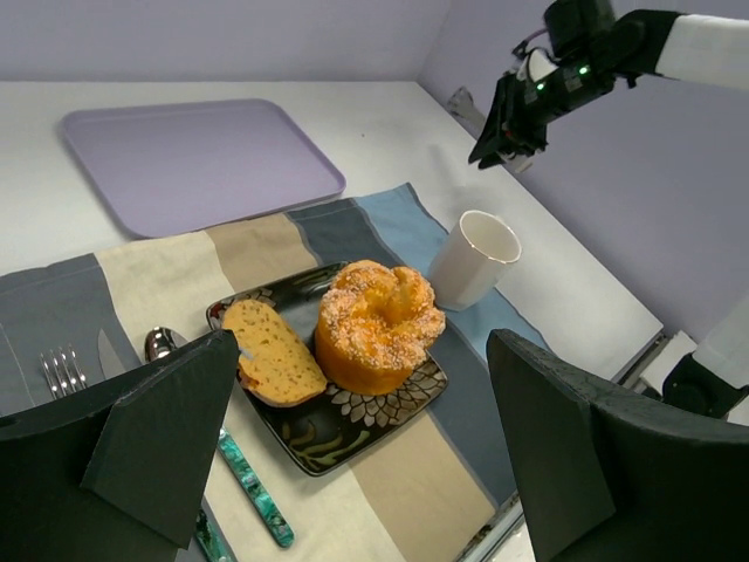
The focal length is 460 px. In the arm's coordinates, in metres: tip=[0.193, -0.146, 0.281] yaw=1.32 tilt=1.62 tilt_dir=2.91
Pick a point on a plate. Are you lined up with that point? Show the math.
Plate: at (351, 432)
Where the gripper would land if lowered straight down: (236, 537)
Gap right in the image ≈ 0.085 m
Gap up in the image ≈ 0.093 m
Image right, in the arm's axes = (cos(yaw), sin(yaw)) = (cos(1.32), sin(1.32)) = (0.248, 0.969)
Image up, in the arm's axes = (-sin(yaw), cos(yaw)) = (-0.969, 0.248)
Move = gap right × image right + gap up × image up = 0.085 × (0.248, 0.969) + 0.093 × (-0.969, 0.248) = (-0.069, 0.105) m
Goal = tip + move = (0.193, -0.146) + (-0.069, 0.105) = (0.124, -0.041) m
Length of the move = √((-0.069)² + 0.105²) = 0.126 m
Lined up (within 0.02 m)? 0.126 ≥ 0.02, so no
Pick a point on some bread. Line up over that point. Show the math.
Bread: at (377, 326)
Where the gripper would land if lowered straight down: (236, 537)
Gap right in the image ≈ 0.087 m
Gap up in the image ≈ 0.174 m
Image right, in the arm's axes = (cos(yaw), sin(yaw)) = (cos(1.32), sin(1.32)) = (0.248, 0.969)
Image up, in the arm's axes = (-sin(yaw), cos(yaw)) = (-0.969, 0.248)
Move = gap right × image right + gap up × image up = 0.087 × (0.248, 0.969) + 0.174 × (-0.969, 0.248) = (-0.147, 0.127) m
Goal = tip + move = (0.193, -0.146) + (-0.147, 0.127) = (0.046, -0.019) m
Length of the move = √((-0.147)² + 0.127²) = 0.194 m
Lined up to begin with (within 0.02 m)? 0.194 ≥ 0.02, so no
